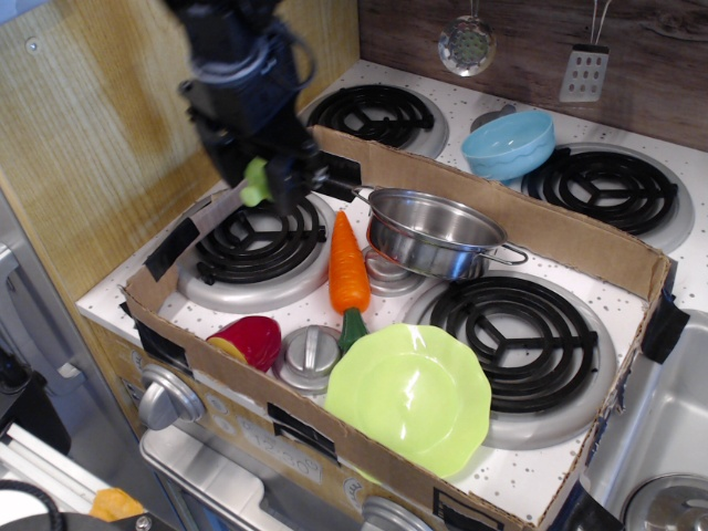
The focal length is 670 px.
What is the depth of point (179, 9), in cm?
31.4
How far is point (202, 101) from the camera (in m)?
0.390
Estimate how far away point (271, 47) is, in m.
0.349
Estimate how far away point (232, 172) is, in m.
0.433
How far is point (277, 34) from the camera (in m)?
0.350
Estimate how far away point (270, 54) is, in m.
0.351
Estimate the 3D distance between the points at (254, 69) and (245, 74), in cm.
0.6
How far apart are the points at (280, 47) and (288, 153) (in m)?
0.057
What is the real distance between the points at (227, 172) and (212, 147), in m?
0.025
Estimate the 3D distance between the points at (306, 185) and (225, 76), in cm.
10.4
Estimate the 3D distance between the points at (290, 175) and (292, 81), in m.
0.053
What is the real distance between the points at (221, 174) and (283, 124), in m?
0.077
